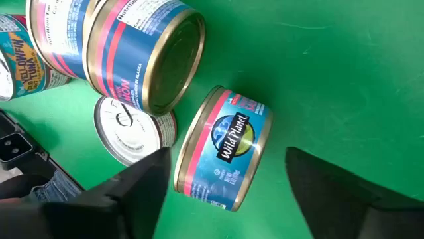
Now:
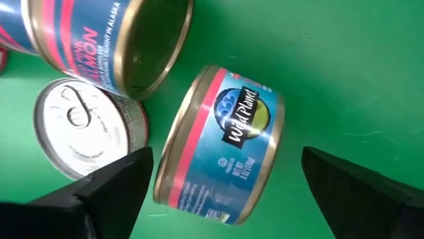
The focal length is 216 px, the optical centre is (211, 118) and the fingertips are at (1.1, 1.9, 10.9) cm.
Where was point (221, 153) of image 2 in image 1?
[216, 166]
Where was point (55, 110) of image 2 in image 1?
[108, 114]
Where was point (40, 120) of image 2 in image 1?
[98, 120]
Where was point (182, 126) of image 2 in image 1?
[191, 141]
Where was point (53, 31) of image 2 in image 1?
[101, 77]
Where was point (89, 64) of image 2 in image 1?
[126, 99]
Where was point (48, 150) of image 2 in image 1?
[105, 141]
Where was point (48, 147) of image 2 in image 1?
[104, 138]
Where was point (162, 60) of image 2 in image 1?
[181, 80]
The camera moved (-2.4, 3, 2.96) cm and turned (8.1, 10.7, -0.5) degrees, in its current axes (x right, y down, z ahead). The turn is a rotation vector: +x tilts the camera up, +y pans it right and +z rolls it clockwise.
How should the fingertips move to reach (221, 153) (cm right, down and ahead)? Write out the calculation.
Same point in image 1: (216, 166)
Lens distortion: small
With the camera's turn undone = (216, 166) rotated by (-8.1, -10.7, 0.5) degrees = (174, 200)
Shift in x = 174 − 221 = -47 px
Pixels from centre = 174 − 211 = -37 px
Depth = (focal length × move right − pixels from centre × move ahead) ÷ shift = (216 × (-2.4) − (-37) × 2.96) ÷ (-47) = (-518.4 − (-109.52)) ÷ (-47) = -408.88 ÷ (-47) = 8.7 cm
Right of the camera = (x − centre x) × depth ÷ focal length = (221 − 211) × 8.7 ÷ 216 = 0.4 cm
Down from the camera = (y − centre y) × depth ÷ focal length = (153 − 118) × 8.7 ÷ 216 = 1.4 cm
From the fingertips = (right, down, depth) − fingertips = (0.4, 1.4, 8.7) − (1.1, 1.9, 10.9) = (-0.7, -0.5, -2.2) cm
Between the fingers? maybe
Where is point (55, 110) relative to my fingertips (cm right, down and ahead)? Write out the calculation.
Same point in image 1: (108, 114)
Lens distortion: small
With the camera's turn undone = (108, 114) rotated by (-8.1, -10.7, 0.5) degrees = (52, 145)
Shift in y = 145 − 110 = 35 px
Pixels from centre = 145 − 118 = 27 px
Depth = (focal length × move down − pixels from centre × move ahead) ÷ shift = (216 × 3 − 27 × 2.96) ÷ 35 = (648 − 79.92) ÷ 35 = 568.08 ÷ 35 = 16.2 cm
Right of the camera = (x − centre x) × depth ÷ focal length = (55 − 211) × 16.2 ÷ 216 = -11.7 cm
Down from the camera = (y − centre y) × depth ÷ focal length = (110 − 118) × 16.2 ÷ 216 = -0.6 cm
From the fingertips = (right, down, depth) − fingertips = (-11.7, -0.6, 16.2) − (1.1, 1.9, 10.9) = (-12.8, -2.5, 5.3) cm
Between the fingers? no
